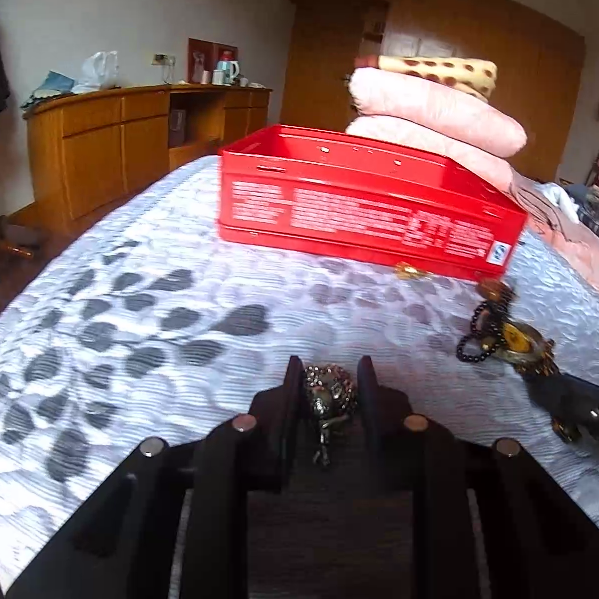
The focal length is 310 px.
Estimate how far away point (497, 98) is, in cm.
250.6
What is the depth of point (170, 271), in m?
0.176
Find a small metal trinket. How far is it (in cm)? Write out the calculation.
Pixel: (330, 386)
Edges: (310, 417), (353, 412)
Size in the image = √((353 - 310)² + (417 - 412)²) = 43 px
True size ≈ 1.6 cm
Distance from the camera = focal length × true size / size in the image = 310 × 1.6 / 43 = 11.5 cm
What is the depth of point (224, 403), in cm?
11.2
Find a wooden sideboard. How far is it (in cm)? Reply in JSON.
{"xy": [100, 147], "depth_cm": 105.2}
